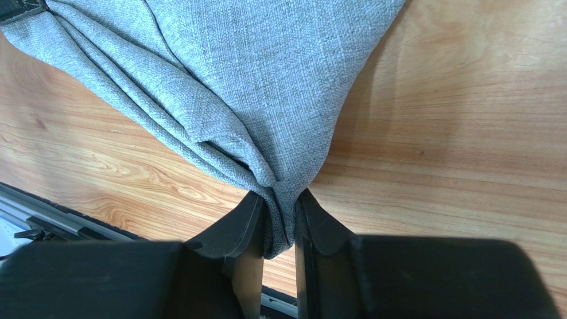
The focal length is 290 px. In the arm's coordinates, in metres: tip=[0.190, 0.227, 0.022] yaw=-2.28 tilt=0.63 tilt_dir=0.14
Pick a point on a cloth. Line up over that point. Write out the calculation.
Cloth: pixel (227, 73)
Going straight down, the gripper lands at: (290, 180)
Error right in the picture: about -0.025 m
Error up in the picture: about 0.059 m
Picture right, in the arm's axes = (cos(yaw), sin(yaw)) = (cos(-2.28), sin(-2.28)) = (-0.651, -0.759)
Picture up, in the arm's axes = (-sin(yaw), cos(yaw)) = (0.759, -0.651)
Move = error right * picture right + error up * picture up = -0.025 * (-0.651, -0.759) + 0.059 * (0.759, -0.651) = (0.061, -0.019) m
Goal = tip + move = (0.190, 0.227) + (0.061, -0.019) = (0.251, 0.208) m
Distance to move = sqrt(0.061^2 + (-0.019)^2) = 0.064 m
Lined up to begin with (within 0.02 m)? 0.064 >= 0.02, so no
